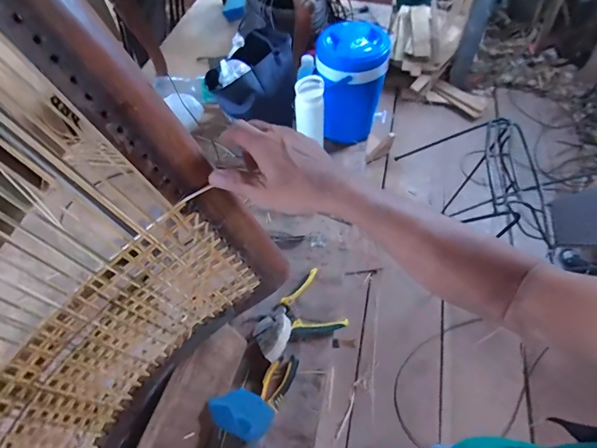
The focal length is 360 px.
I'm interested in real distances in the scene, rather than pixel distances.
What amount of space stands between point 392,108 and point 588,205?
105.9 cm

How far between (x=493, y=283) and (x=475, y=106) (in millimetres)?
2096

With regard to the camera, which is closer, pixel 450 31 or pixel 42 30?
pixel 42 30

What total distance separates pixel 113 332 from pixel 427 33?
7.696ft

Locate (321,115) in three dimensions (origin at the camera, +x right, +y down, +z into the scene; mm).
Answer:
(54, -255, 852)

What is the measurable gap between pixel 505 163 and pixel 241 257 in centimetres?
109.3

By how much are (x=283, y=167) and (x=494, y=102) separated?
2.265 m

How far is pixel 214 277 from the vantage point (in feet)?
1.590

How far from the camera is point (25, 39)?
0.276m

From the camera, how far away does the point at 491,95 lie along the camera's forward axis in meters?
2.289

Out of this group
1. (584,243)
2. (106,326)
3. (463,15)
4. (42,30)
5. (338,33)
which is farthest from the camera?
(463,15)

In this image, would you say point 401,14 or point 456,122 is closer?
point 456,122

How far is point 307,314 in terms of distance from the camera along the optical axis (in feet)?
2.385

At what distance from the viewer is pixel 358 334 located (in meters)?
1.340

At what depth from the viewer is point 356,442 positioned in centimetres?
121.8

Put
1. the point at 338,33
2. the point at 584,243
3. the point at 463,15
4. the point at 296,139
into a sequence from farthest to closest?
the point at 463,15 → the point at 584,243 → the point at 338,33 → the point at 296,139

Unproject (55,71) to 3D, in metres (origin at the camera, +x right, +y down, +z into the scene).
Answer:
(-0.198, -0.125, 0.294)

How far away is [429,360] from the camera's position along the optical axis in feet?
4.174

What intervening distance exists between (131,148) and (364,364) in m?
1.209

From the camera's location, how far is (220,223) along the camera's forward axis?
0.443 metres

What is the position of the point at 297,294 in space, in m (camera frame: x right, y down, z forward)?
(-0.003, 0.144, 0.740)

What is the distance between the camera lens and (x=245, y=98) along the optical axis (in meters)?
0.872
